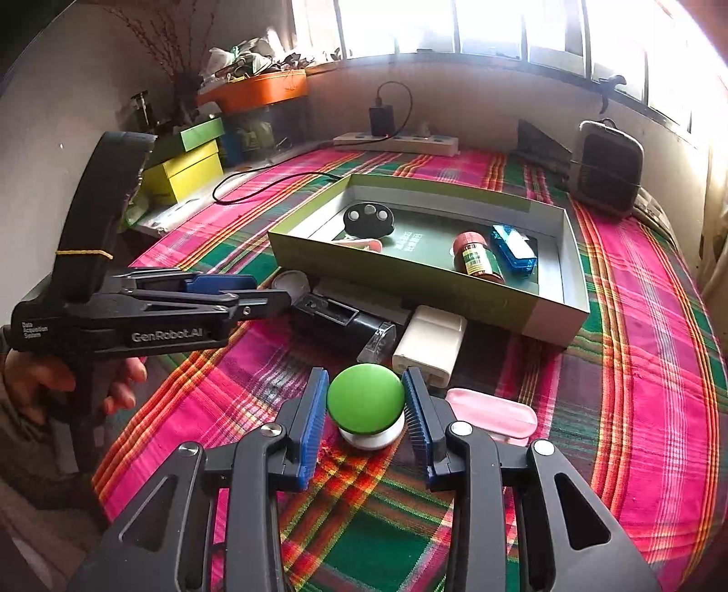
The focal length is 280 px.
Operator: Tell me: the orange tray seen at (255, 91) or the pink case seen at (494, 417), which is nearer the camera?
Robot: The pink case sits closer.
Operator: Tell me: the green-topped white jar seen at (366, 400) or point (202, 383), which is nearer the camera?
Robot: The green-topped white jar seen at (366, 400) sits closer.
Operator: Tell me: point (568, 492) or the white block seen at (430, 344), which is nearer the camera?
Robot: Point (568, 492) sits closer.
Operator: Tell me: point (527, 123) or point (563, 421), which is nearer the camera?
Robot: Point (563, 421) sits closer.
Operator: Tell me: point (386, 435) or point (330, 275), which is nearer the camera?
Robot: Point (386, 435) sits closer.
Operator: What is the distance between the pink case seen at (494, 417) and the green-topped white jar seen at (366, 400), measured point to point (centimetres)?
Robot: About 5.7cm, straight-line.
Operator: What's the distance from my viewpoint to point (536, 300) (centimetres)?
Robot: Estimated at 14.0cm.
